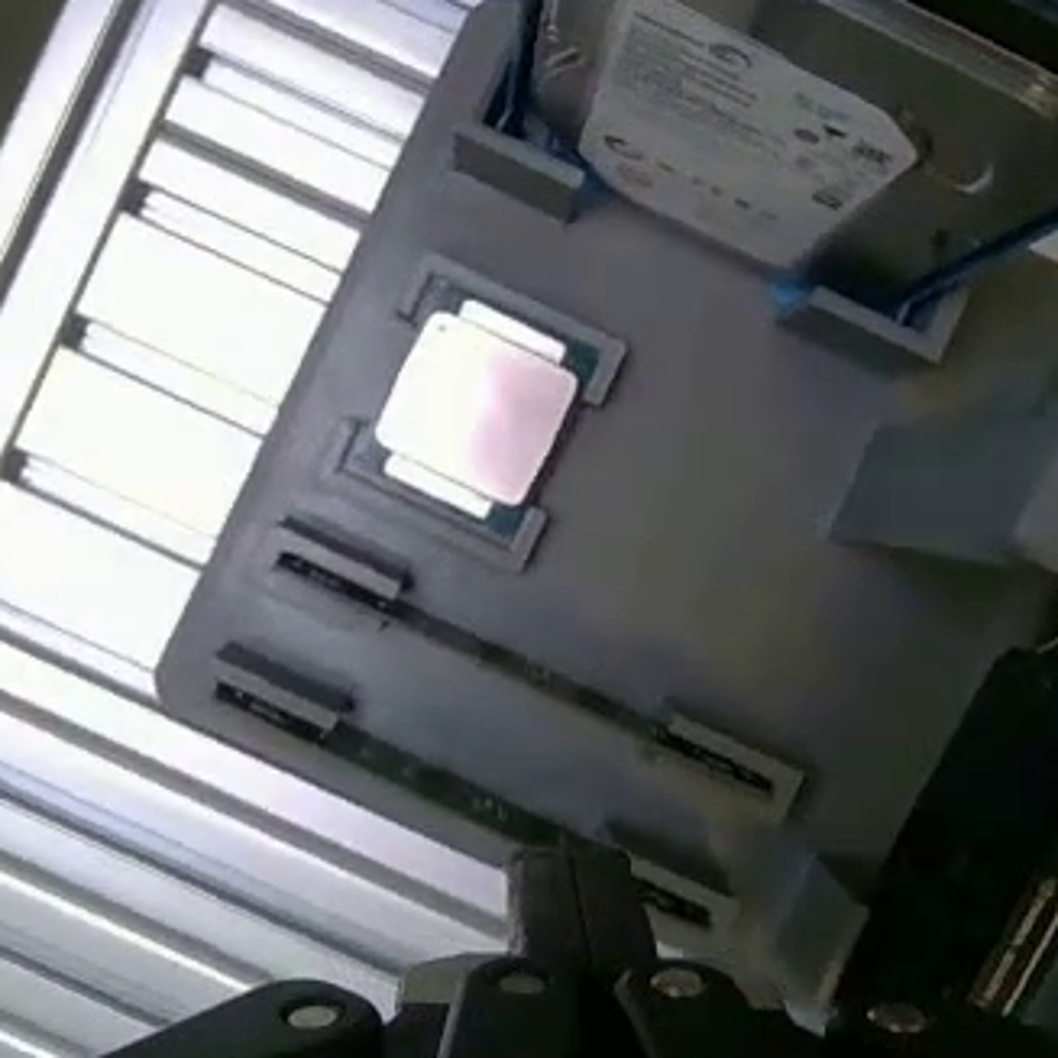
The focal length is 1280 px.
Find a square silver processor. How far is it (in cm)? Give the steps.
Position in the image: (480, 402)
Opposite edges: (435, 497), (516, 325)
Apparent size = √((516 - 435)² + (497 - 325)²) = 190 px
Physical size ≈ 4.8 cm
Depth = focal length · physical size / apparent size = 1280 · 4.8 / 190 = 32.3 cm
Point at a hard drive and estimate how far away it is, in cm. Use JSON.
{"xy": [868, 92], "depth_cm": 21.1}
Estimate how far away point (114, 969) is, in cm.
34.2
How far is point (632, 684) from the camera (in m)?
0.334
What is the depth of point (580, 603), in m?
0.334
